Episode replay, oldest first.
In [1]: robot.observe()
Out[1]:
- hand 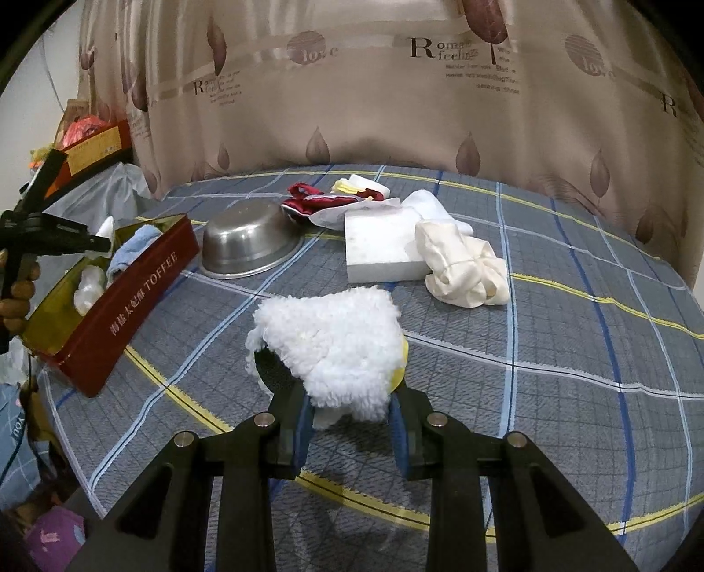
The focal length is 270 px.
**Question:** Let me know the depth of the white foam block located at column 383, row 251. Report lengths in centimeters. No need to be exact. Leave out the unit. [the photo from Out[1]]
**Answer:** 22

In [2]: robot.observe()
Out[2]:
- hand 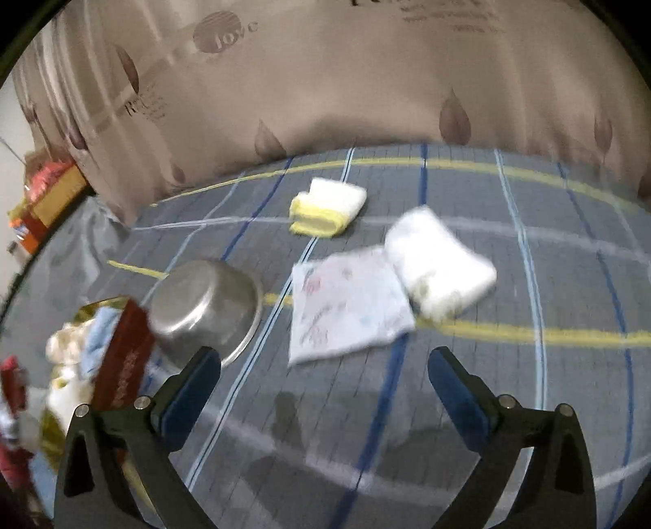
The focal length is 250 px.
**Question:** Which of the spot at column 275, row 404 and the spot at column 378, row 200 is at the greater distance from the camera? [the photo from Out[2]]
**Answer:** spot at column 378, row 200

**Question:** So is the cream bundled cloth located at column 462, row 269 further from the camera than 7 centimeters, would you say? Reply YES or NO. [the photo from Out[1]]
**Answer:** YES

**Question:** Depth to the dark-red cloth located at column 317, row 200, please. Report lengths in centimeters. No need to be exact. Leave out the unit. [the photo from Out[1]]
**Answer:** 27

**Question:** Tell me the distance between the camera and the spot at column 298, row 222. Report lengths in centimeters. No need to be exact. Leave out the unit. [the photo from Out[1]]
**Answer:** 30

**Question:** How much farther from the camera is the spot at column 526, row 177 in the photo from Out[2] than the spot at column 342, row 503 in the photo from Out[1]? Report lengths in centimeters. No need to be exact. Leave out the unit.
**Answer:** 12

